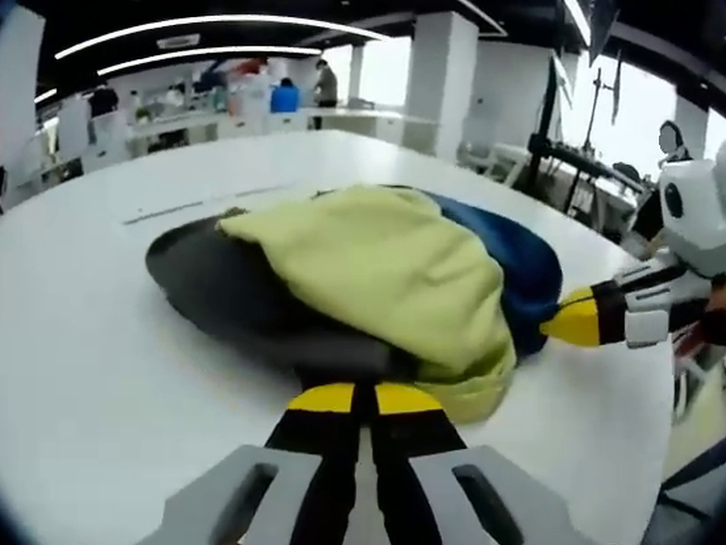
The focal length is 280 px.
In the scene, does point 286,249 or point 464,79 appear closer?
point 286,249

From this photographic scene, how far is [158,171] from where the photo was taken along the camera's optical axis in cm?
48.0

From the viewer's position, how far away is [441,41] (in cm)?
303.1

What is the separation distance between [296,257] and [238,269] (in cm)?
3.6

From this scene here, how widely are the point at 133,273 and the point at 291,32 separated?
6870mm

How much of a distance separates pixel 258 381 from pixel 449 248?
13.5cm

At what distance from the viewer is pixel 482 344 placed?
129 mm

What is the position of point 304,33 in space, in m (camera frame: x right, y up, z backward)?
(-1.329, 5.371, -4.482)

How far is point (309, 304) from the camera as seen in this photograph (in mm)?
133

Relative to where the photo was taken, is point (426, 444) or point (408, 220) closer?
point (426, 444)

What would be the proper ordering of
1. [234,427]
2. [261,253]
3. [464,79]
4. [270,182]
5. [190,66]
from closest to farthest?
[234,427] < [261,253] < [270,182] < [464,79] < [190,66]

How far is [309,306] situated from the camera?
0.13 metres

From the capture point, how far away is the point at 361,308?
0.417ft

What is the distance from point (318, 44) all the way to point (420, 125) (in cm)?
404.9

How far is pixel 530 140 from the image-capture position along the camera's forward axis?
0.64 metres

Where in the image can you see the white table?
(48, 349)

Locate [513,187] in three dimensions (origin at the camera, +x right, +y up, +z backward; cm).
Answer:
(115.5, 64.2, -184.8)

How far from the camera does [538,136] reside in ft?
2.00
